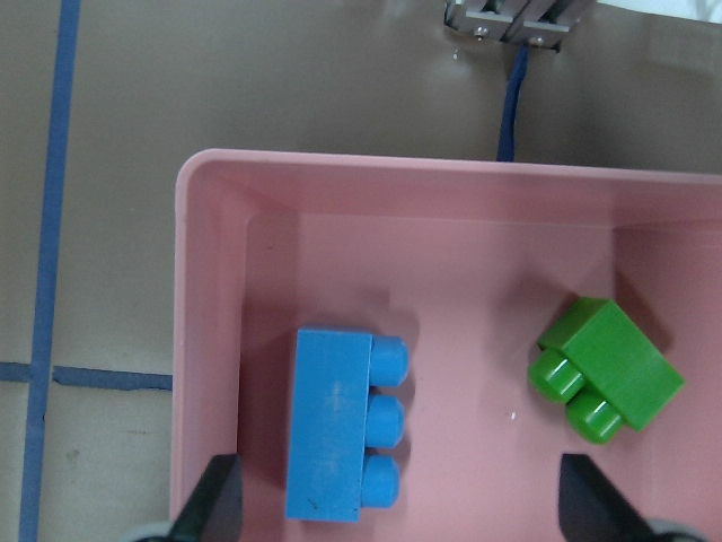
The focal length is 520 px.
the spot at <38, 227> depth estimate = 288 mm
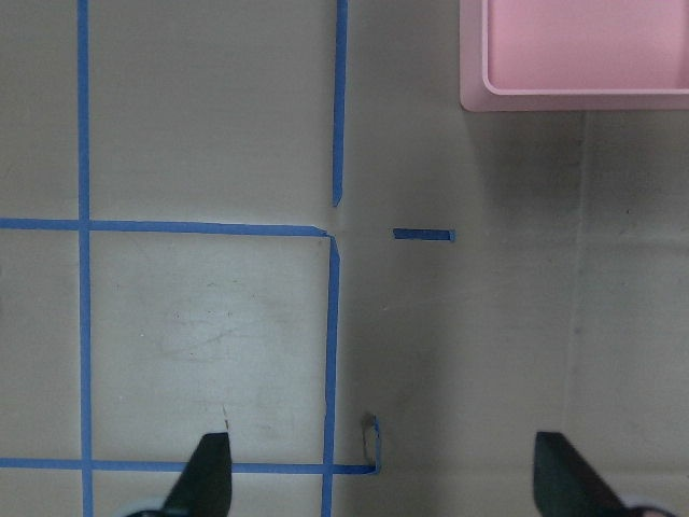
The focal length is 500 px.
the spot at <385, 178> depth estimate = 481 mm
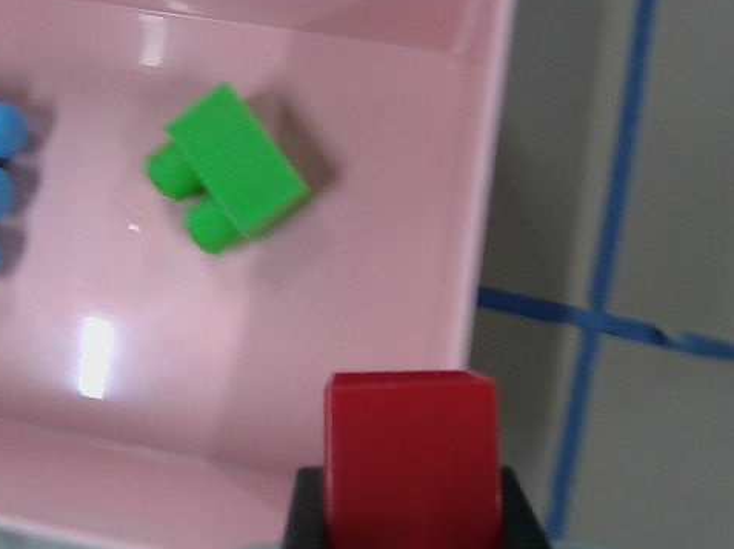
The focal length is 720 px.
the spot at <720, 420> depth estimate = 340 mm
